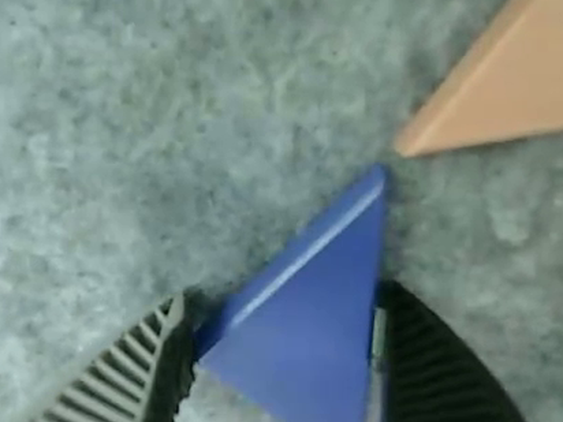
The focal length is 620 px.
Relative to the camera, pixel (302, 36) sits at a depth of 9.7 cm.
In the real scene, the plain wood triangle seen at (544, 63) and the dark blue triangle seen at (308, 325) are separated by 5.7 cm, point to point.
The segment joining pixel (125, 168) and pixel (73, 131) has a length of 1.1 cm.
